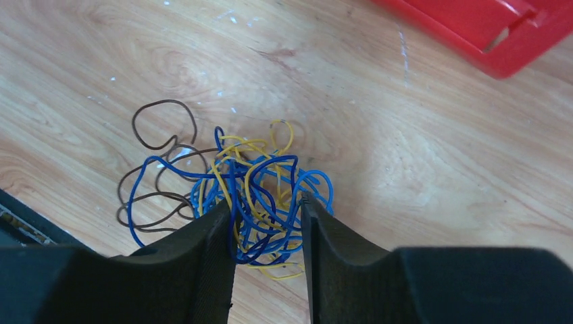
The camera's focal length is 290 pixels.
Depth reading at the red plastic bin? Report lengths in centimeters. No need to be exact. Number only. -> 12
